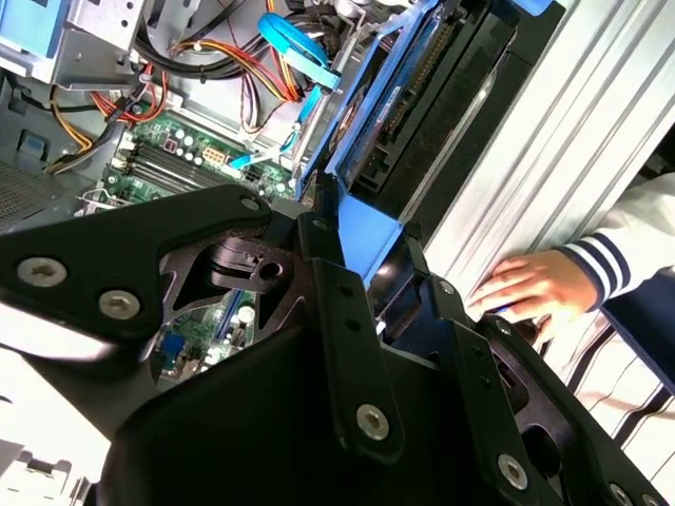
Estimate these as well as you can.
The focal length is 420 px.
Operator: Range to the point at (x=155, y=314)?
Robot: Approx. 68 millimetres.
Operator: the point at (x=430, y=369) further than 68 millimetres from cam
(Y/N)
Robot: Y.
Operator: I need to know: is the point at (x=170, y=354) over 290 millimetres from the camera? (Y/N)
Robot: Y.
